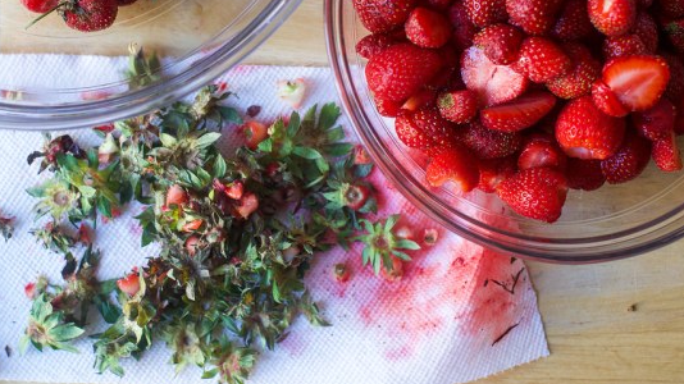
Can you estimate how wide the strawberry at [401, 71] actually is?
A: 10 mm
B: 22 mm
C: 46 mm
-> B
How long is the sliced strawberry at [518, 112] from one end to the other?
A: 137 mm
B: 67 mm
C: 16 mm
D: 32 mm
-> D
how far between the sliced strawberry at [518, 112] and the whole red strawberry at [87, 0]
A: 398 mm
B: 195 mm
-> B
how long the strawberry at [401, 71] is?
A: 32 mm
B: 17 mm
-> A
